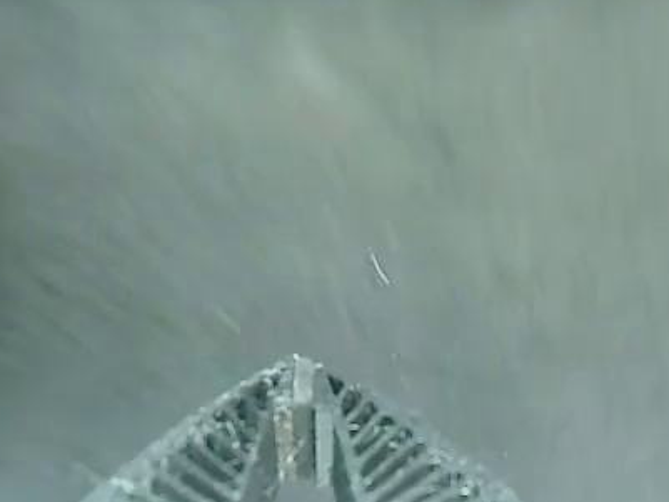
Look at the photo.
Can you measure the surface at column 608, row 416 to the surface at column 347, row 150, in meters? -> 0.093 meters
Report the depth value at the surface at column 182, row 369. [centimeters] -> 17.8 centimeters
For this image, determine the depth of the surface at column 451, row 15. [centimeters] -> 18.5 centimeters
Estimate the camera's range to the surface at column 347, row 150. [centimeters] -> 18.3 centimeters
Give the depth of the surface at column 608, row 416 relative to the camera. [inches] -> 7.3 inches
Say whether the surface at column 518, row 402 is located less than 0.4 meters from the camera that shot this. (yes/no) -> yes
